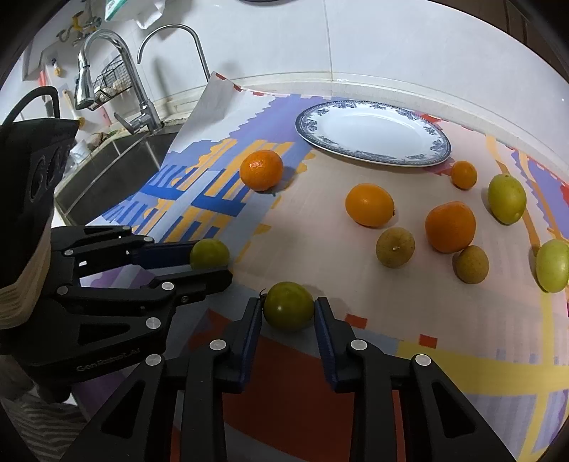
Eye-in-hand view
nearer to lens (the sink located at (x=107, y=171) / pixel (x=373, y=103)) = pixel (x=373, y=103)
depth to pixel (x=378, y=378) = 2.2 in
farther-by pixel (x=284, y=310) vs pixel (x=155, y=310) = 0.8 in
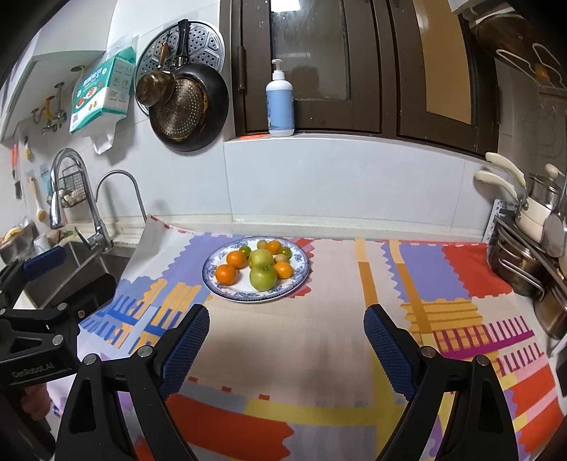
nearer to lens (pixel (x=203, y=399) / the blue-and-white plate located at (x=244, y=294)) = pixel (x=203, y=399)
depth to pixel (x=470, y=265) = 15.6 in
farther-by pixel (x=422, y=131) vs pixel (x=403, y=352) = 13.4 in
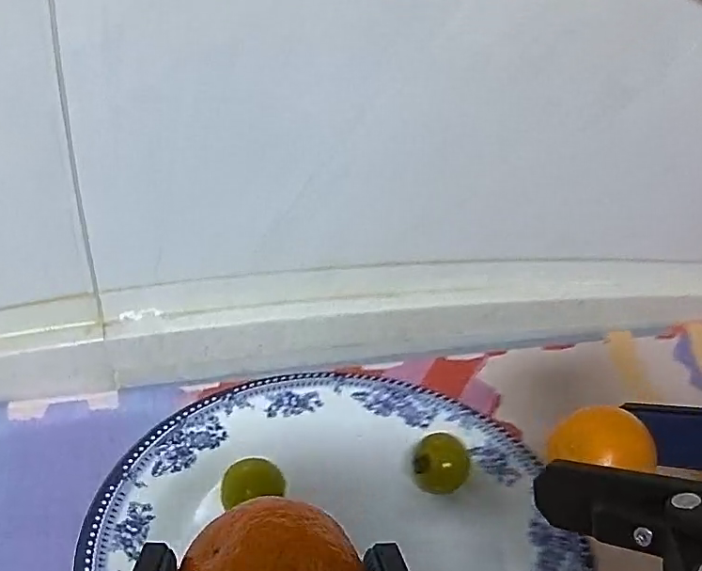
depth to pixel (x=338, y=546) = 4.1 in
